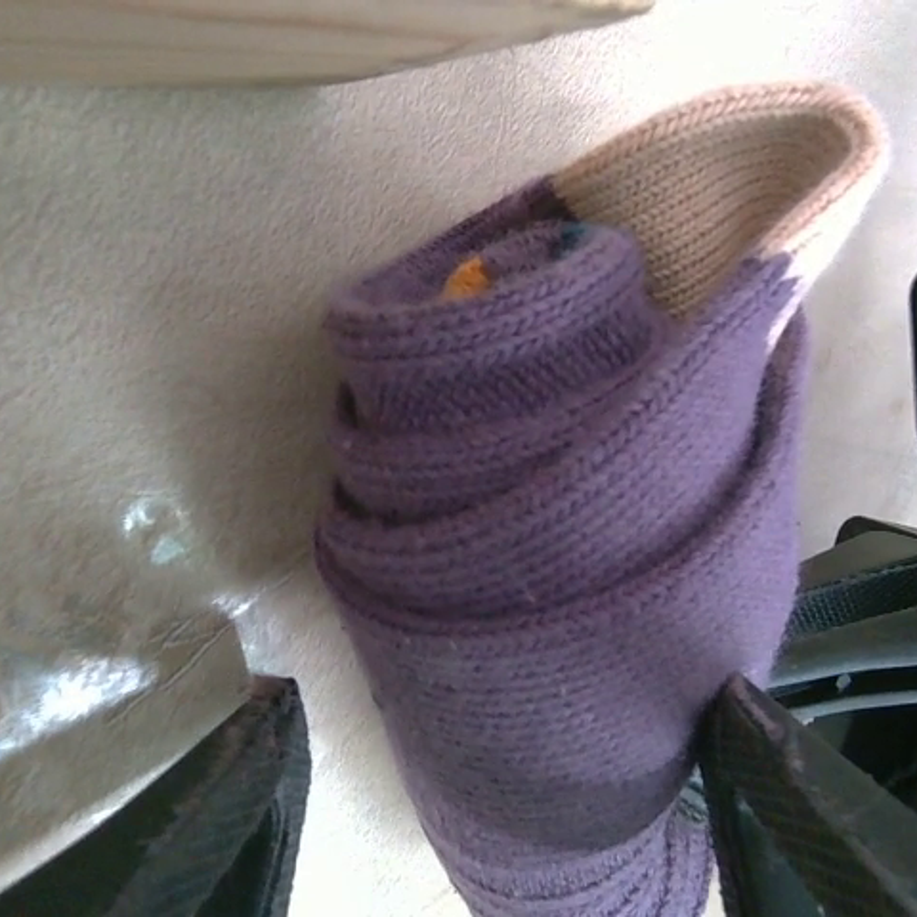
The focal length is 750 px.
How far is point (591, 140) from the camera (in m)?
0.12
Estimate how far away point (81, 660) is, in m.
0.09
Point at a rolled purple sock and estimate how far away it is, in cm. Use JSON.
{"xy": [553, 516], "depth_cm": 6.5}
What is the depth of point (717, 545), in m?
0.07
